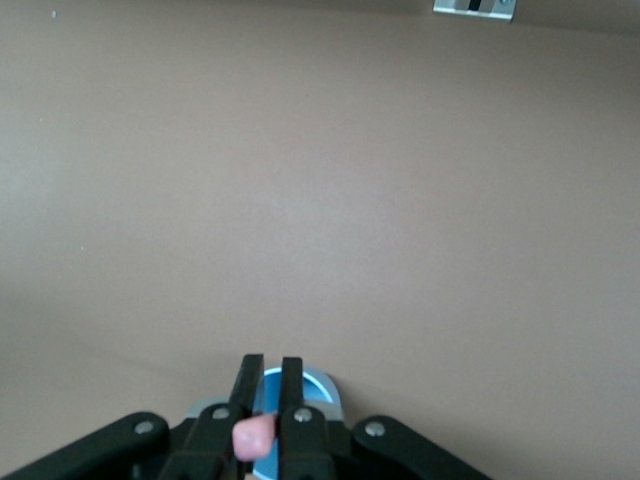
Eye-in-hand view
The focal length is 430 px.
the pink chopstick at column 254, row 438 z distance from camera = 10.9 centimeters
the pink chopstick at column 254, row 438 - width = 1.1 centimeters
